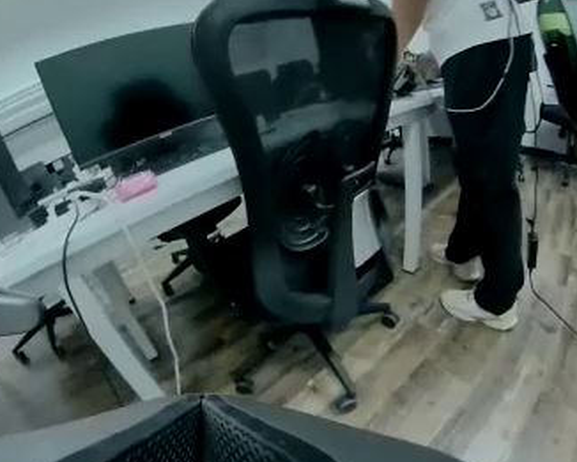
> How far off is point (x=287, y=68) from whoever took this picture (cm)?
40.0cm.
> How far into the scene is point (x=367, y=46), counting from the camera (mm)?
518mm.
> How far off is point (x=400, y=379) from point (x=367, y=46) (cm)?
93.1cm.
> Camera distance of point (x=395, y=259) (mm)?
1406mm.
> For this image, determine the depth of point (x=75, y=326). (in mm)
1237mm.
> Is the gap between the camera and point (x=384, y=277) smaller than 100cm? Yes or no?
Yes.
